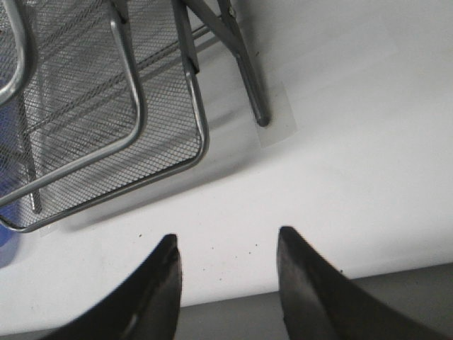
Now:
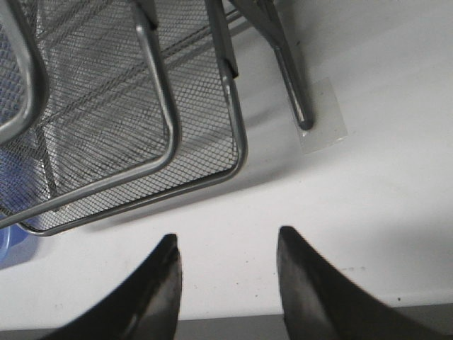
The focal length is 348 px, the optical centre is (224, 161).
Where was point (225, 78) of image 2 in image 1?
[188, 74]
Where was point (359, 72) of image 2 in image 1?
[306, 77]
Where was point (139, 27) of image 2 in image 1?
[112, 22]
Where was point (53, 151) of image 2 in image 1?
[37, 156]
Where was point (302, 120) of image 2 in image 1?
[259, 118]
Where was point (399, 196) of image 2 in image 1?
[339, 179]
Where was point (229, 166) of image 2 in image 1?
[194, 154]
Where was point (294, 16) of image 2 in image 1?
[254, 32]
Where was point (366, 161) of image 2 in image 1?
[312, 150]
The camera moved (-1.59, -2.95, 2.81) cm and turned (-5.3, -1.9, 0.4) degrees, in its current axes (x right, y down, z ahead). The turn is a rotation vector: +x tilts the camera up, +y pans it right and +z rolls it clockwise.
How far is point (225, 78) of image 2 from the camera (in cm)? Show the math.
Match in image 1: (188, 74)
Lens distortion: small
With the camera's turn undone = (188, 74) rotated by (5.3, 1.9, -0.4) degrees = (198, 39)
Disparity in y = 39 - 78 = -39 px
Pixels from centre = 39 - 161 = -122 px
Depth = (focal length * move down - pixels from centre * move ahead) / disparity = (348 * (-2.95) - (-122) * 2.81) / (-39) = (-1026.6 - (-342.82)) / (-39) = -683.78 / (-39) = 17.5 cm
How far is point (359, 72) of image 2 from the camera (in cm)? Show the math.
Match in image 1: (306, 77)
Lens distortion: small
With the camera's turn undone = (306, 77) rotated by (5.3, 1.9, -0.4) degrees = (320, 41)
Disparity in x = 320 - 359 = -39 px
Pixels from centre = 320 - 224 = 96 px
Depth = (focal length * move right - pixels from centre * move ahead) / disparity = (348 * (-1.59) - 96 * 2.81) / (-39) = (-553.32 - 269.76) / (-39) = -823.08 / (-39) = 21.1 cm
